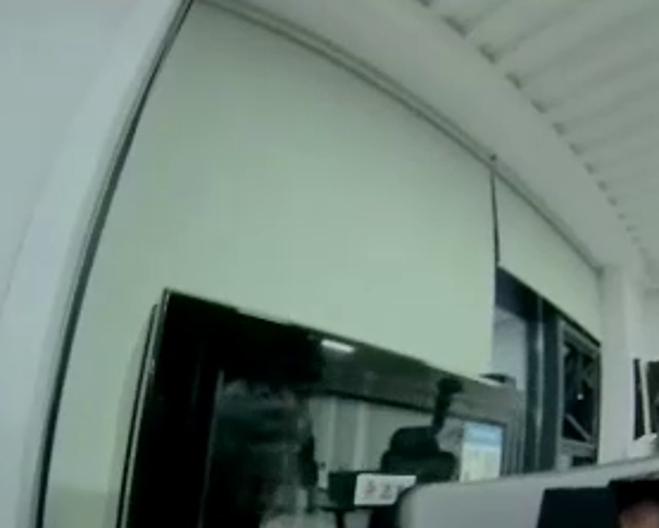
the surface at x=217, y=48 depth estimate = 128.3cm.
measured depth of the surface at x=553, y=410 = 215.0cm.
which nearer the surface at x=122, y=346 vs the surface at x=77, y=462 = The surface at x=77, y=462.
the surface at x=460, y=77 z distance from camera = 183.3cm.
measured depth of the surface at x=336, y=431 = 22.8cm.
